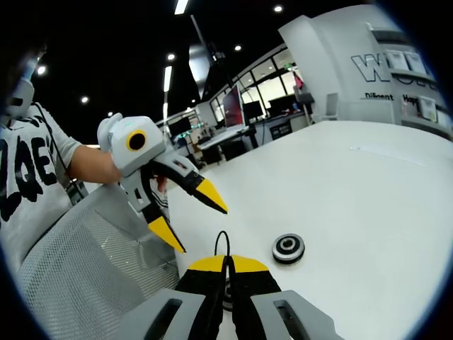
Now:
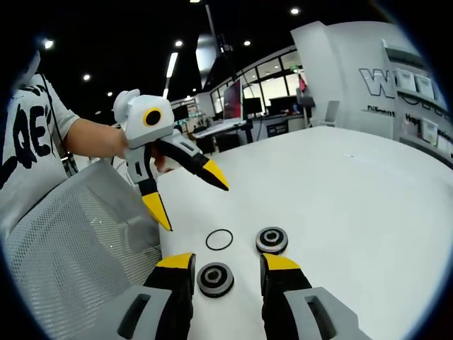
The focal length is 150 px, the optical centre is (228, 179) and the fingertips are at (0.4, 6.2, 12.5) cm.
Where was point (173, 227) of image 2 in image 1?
[186, 248]
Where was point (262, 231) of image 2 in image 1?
[278, 240]
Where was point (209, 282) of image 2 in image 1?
[227, 297]
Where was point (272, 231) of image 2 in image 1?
[288, 239]
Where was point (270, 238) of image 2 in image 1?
[286, 246]
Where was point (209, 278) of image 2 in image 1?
[227, 293]
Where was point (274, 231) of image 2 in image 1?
[290, 239]
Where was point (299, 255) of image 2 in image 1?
[316, 260]
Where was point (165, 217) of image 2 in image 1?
[176, 241]
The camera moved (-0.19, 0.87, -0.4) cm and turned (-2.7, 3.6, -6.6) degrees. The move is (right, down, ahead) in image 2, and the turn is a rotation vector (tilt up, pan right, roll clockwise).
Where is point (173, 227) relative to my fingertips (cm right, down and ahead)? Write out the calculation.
In image 1: (186, 248)
Lens distortion: small
Corrected for the turn = (186, 248) rotated by (2.7, -3.6, 6.6) degrees = (169, 235)
Shift in y = 235 - 227 = 8 px, too small to triangulate
Estimated depth ≈ 26.2 cm
Right of the camera ≈ -10.5 cm
Down from the camera ≈ 9.1 cm
Offset = (right, down, depth) - fingertips = (-10.5, 9.1, 26.2) - (0.4, 6.2, 12.5) = (-10.9, 2.9, 13.7) cm
If I closed now, would that point be between the fingertips? no
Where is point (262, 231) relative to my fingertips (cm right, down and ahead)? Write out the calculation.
In image 1: (278, 240)
Lens distortion: small
Corrected for the turn = (278, 240) rotated by (2.7, -3.6, 6.6) degrees = (260, 236)
Shift in y = 236 - 231 = 5 px, too small to triangulate
Estimated depth ≈ 19.0 cm
Right of the camera ≈ 4.7 cm
Down from the camera ≈ 7.0 cm
Offset = (right, down, depth) - fingertips = (4.7, 7.0, 19.0) - (0.4, 6.2, 12.5) = (4.3, 0.8, 6.5) cm
If I closed now, would that point be between the fingertips? no
